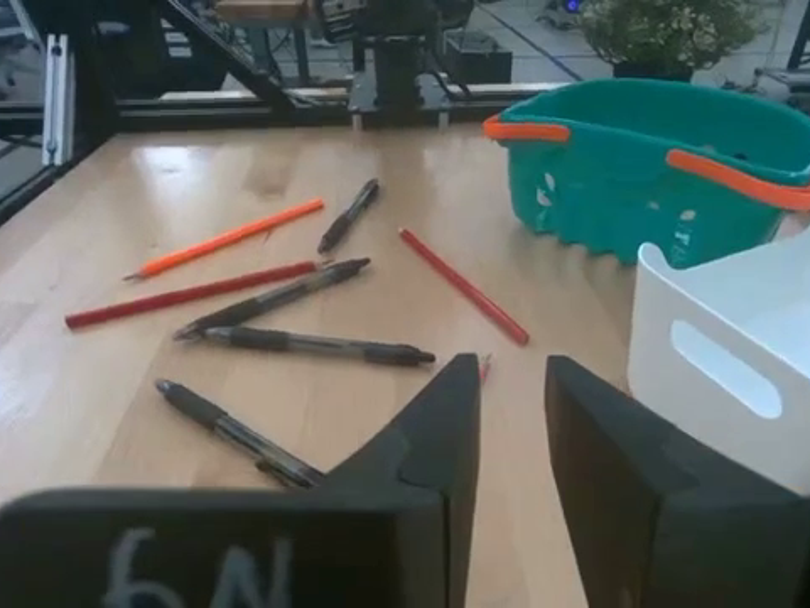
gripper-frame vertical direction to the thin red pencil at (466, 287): down
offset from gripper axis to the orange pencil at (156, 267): 9.0 in left, 2.3 in down
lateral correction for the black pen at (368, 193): 3.6 in left
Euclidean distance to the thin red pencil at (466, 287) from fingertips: 10.7 in
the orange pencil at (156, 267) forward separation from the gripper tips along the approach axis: 11.3 in
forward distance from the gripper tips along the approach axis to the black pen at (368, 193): 16.1 in
